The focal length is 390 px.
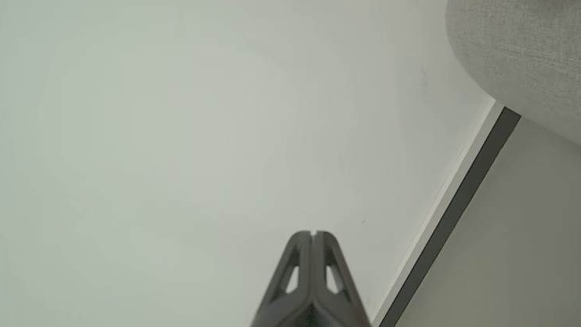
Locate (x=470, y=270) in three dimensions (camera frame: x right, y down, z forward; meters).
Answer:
(0.351, 0.208, 0.702)

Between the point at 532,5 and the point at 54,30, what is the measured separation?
0.62 metres

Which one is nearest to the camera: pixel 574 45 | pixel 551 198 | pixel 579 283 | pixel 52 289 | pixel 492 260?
pixel 574 45

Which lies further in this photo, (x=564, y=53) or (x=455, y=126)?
(x=455, y=126)

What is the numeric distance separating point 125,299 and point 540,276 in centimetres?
79.6

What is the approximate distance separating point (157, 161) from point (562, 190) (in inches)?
26.46

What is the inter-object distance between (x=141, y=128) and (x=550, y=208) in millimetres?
683

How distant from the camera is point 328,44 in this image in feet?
2.09

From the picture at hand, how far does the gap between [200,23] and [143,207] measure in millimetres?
342

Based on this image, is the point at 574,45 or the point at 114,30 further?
the point at 114,30

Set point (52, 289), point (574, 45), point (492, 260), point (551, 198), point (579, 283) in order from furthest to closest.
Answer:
point (52, 289) > point (492, 260) > point (551, 198) > point (579, 283) > point (574, 45)

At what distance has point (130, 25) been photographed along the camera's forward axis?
2.001 ft

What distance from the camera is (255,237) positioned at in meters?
0.76

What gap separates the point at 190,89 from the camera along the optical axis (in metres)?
0.65

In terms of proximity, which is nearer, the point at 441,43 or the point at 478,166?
the point at 441,43

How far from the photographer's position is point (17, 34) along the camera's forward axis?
60.2 cm

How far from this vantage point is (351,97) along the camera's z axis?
671 millimetres

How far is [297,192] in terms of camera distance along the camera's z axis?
2.400ft

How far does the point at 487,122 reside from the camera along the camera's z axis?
69.4cm

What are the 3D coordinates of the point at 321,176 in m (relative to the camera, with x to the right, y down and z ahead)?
(0.057, 0.024, 0.722)

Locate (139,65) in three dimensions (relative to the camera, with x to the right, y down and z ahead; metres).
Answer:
(-0.235, -0.150, 0.631)

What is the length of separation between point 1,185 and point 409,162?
73.7 cm

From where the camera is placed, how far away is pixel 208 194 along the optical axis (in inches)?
28.45
